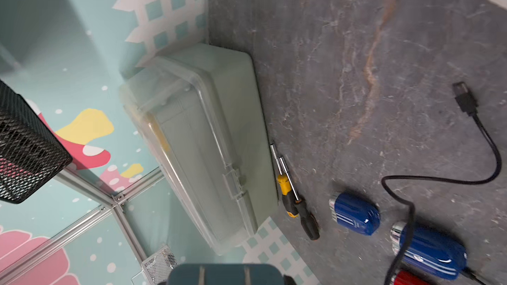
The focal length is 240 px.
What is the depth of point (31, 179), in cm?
30.2
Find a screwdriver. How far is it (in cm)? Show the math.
Position in the image: (308, 220)
Opposite edges: (280, 156), (316, 239)
Span in pixels = sqrt((316 - 280)**2 + (239 - 156)**2) = 90 px
True span ~ 19.3 cm
Distance from the camera = focal length * true span / span in pixels = 240 * 19.3 / 90 = 51.5 cm
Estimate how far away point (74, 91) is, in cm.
45.6
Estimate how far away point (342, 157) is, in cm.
35.4
